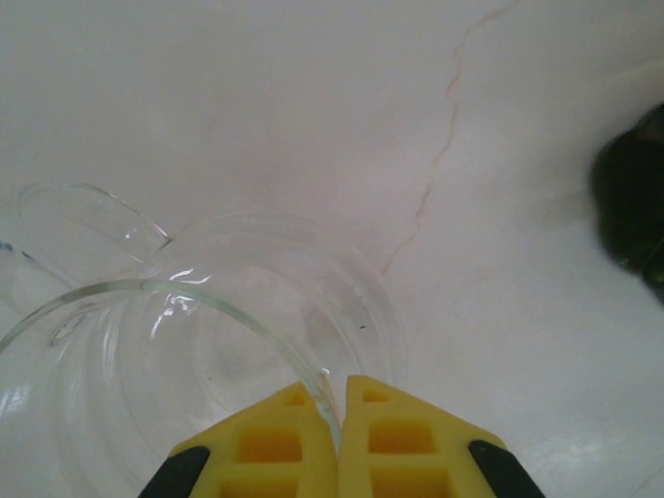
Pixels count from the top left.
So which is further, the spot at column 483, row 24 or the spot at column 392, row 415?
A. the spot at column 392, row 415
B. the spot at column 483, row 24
B. the spot at column 483, row 24
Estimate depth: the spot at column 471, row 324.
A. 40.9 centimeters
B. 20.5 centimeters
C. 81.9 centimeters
B. 20.5 centimeters
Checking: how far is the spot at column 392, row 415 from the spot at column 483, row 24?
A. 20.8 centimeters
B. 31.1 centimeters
A. 20.8 centimeters
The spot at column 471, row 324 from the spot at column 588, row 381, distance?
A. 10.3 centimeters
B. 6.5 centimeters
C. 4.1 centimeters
B. 6.5 centimeters
